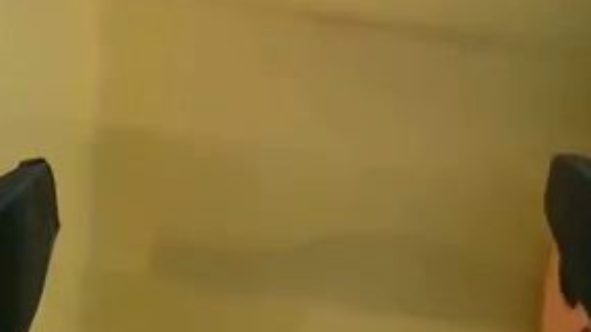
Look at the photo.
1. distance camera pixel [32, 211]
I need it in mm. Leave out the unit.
94
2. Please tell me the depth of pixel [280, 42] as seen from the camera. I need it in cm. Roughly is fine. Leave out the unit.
20
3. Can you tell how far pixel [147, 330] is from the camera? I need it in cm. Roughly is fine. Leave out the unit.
21
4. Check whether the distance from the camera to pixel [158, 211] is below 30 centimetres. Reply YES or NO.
YES
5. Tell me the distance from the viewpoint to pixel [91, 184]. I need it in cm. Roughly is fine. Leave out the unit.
21
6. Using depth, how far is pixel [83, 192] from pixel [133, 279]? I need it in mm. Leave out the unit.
31
